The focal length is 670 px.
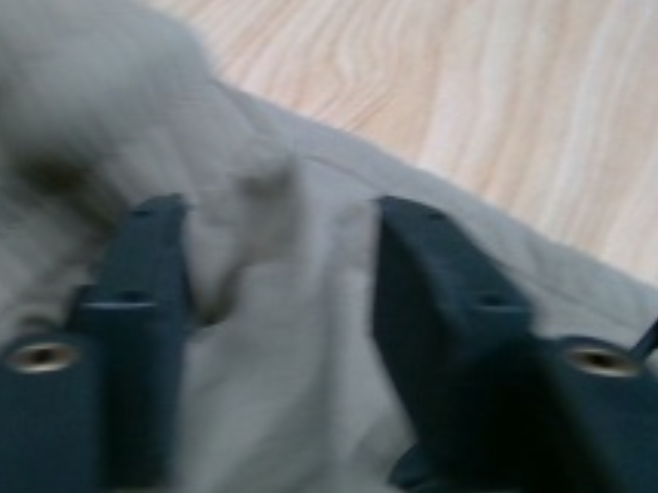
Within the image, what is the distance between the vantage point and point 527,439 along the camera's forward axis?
0.245 ft

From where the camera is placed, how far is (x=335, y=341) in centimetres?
16.7

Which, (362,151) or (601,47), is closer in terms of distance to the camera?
(362,151)

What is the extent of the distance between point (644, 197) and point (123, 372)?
22.7cm

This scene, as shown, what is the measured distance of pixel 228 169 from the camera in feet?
0.602

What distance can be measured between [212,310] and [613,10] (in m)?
0.251

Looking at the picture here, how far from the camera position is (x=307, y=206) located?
189 mm

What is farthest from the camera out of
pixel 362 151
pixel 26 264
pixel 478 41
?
pixel 478 41

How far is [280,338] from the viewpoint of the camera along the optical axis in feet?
0.537

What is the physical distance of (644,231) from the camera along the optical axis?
245mm

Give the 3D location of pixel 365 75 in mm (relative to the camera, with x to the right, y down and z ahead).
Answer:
(12, -59, 233)

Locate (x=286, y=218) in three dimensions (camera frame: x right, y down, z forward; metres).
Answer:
(-0.013, -0.008, 0.186)

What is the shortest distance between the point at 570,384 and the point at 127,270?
5.0 centimetres

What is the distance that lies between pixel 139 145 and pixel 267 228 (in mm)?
41

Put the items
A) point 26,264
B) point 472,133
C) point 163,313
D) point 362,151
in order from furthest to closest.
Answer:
point 472,133
point 362,151
point 26,264
point 163,313

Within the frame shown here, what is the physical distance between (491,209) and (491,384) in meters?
0.144

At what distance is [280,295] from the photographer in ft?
0.558

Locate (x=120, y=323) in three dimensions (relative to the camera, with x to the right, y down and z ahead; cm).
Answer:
(-2.3, 0.9, 7.2)

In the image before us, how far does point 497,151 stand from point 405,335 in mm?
157

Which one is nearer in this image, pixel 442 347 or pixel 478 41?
pixel 442 347

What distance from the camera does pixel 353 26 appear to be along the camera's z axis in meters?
0.244

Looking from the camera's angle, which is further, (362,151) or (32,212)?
(362,151)

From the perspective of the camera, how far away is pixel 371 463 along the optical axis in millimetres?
148
